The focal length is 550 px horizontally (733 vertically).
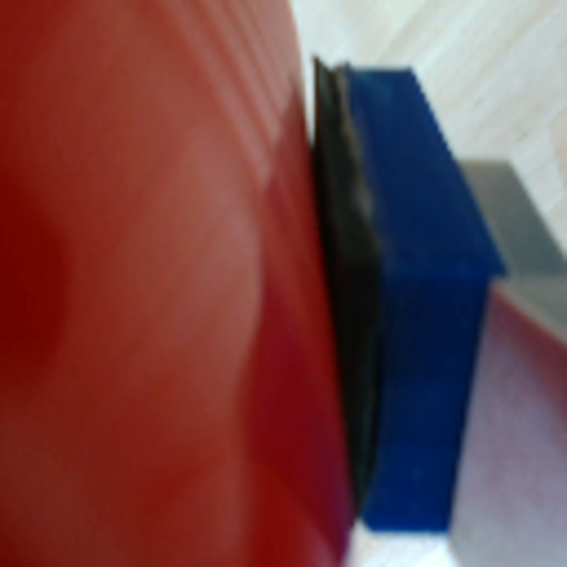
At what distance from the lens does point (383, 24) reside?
0.233 metres

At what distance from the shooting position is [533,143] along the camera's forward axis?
10.31 inches

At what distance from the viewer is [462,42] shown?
0.239 m

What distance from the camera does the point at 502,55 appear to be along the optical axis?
24.3 cm
